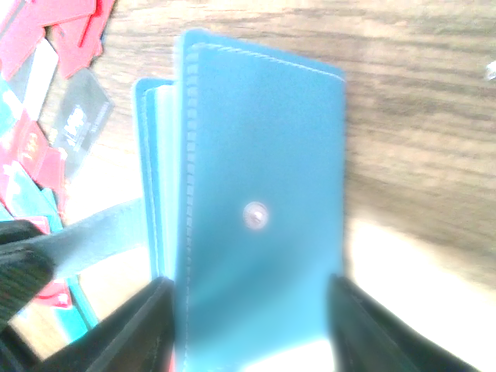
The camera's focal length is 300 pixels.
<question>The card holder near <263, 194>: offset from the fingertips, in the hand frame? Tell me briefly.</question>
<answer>Approximately 0 centimeters to the right, 3 centimeters up and 1 centimeter forward.</answer>
